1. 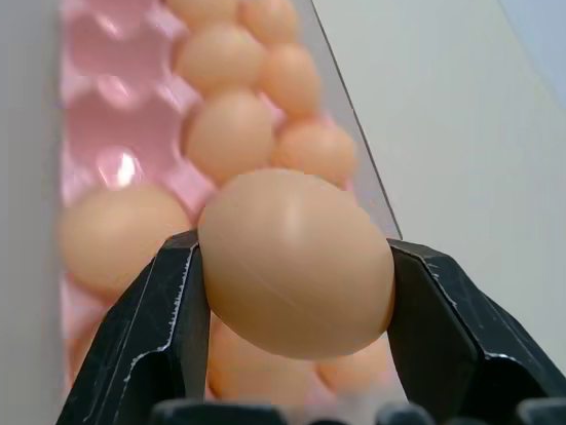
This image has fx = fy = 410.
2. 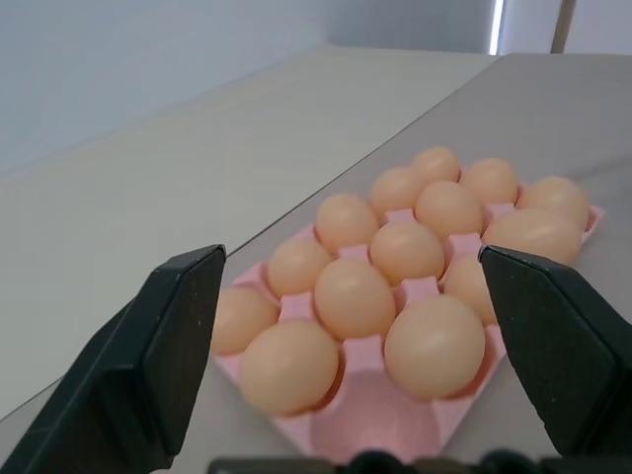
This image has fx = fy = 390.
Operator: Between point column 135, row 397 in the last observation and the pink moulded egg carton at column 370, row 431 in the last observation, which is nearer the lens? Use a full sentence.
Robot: Of the pink moulded egg carton at column 370, row 431 in the last observation and point column 135, row 397 in the last observation, nearest the camera position is point column 135, row 397 in the last observation.
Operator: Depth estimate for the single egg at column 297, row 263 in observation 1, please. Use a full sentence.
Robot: Measured from the camera, the single egg at column 297, row 263 in observation 1 is 7.9 centimetres away.
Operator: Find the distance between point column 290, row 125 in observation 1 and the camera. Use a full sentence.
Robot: Measured from the camera, point column 290, row 125 in observation 1 is 22.6 centimetres away.
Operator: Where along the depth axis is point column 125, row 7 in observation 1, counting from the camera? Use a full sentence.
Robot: The distance between the lens and point column 125, row 7 in observation 1 is 22.5 centimetres.
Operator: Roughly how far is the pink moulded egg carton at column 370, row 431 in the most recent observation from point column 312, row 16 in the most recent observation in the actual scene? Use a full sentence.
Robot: Point column 312, row 16 in the most recent observation lies at a distance from the pink moulded egg carton at column 370, row 431 in the most recent observation of about 84.9 centimetres.
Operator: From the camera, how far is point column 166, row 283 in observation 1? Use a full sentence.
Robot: Point column 166, row 283 in observation 1 lies at roughly 7.0 centimetres from the camera.
